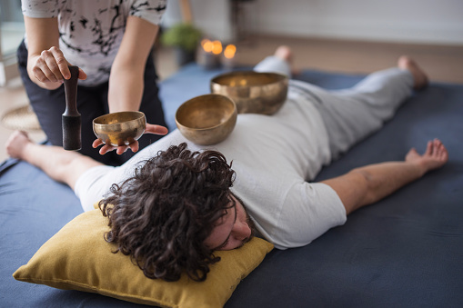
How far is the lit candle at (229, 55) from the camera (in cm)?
310.4
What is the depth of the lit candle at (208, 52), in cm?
315.0
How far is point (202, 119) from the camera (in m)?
1.45
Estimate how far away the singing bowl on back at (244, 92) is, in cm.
158.2
